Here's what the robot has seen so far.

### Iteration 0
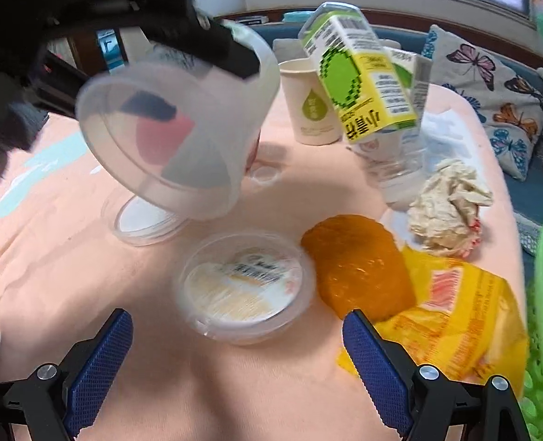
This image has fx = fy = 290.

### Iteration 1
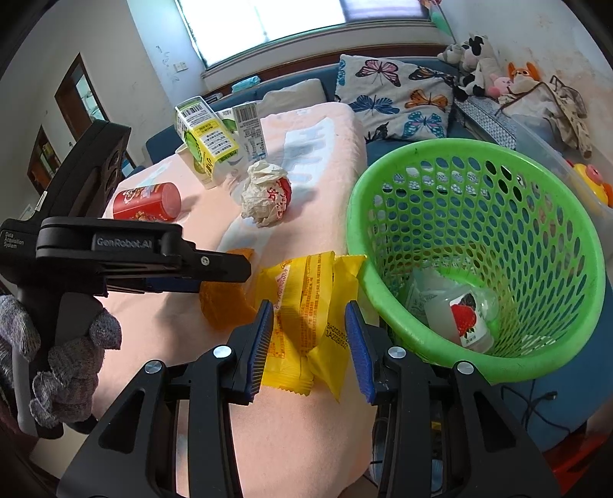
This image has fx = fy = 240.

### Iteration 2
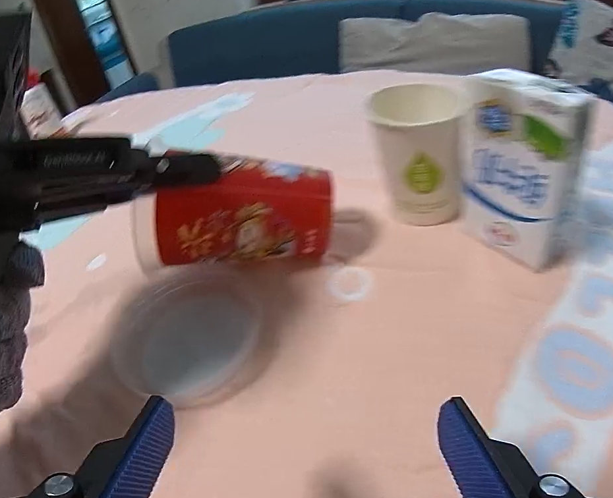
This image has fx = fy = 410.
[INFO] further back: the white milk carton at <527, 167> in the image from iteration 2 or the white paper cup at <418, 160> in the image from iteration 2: white paper cup
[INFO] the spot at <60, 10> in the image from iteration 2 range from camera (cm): 205.1
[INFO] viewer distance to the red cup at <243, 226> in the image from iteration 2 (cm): 23.3
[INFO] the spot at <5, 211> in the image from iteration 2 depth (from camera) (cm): 12.8
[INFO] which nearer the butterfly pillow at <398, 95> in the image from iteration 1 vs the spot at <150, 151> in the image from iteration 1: butterfly pillow at <398, 95> in the image from iteration 1
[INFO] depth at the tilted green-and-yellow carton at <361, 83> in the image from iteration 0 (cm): 18.4
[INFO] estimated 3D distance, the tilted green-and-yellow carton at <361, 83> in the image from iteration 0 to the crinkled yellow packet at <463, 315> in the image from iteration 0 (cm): 16.3
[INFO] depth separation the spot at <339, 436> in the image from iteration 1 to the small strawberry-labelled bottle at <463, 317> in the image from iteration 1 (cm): 12.7
